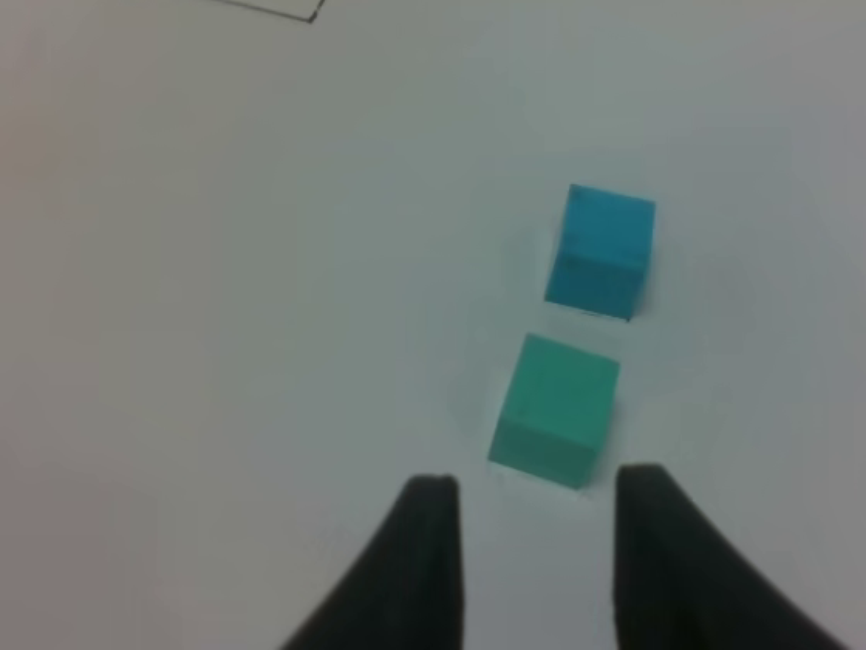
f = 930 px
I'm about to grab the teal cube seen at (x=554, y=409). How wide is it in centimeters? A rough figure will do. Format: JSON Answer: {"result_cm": 4}
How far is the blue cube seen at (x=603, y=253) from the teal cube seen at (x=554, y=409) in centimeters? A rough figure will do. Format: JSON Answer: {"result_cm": 8}
